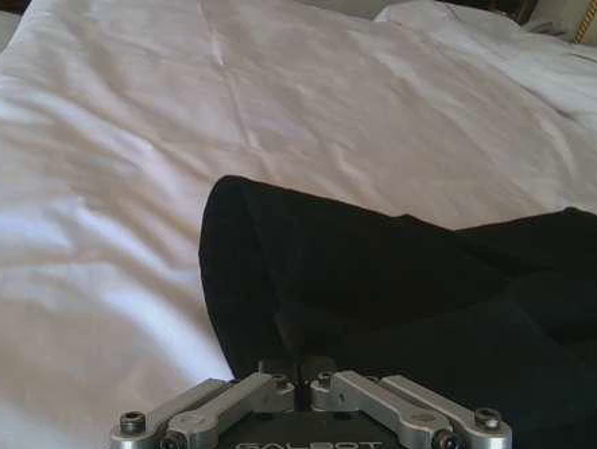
How far away does the point at column 89, row 410 sit from the point where this was shot? A rough figure will do. Reply in plain English.

The camera is separated from the point at column 89, row 410 by 0.26 m.

Let me check the distance from the point at column 580, row 202 to the point at column 213, row 100. A rough figure will do. Reply in plain English.

From the point at column 580, row 202 to the point at column 213, row 100 it is 0.48 m.

How far into the scene is the point at column 530, row 39, counting from the camera? A rough figure will do. Reply in plain English.

The point at column 530, row 39 is at a depth of 1.64 m.

i need the depth for the point at column 213, row 100
A rough figure will do. Reply in plain English.

The estimated depth of the point at column 213, row 100 from the camera is 0.64 m.

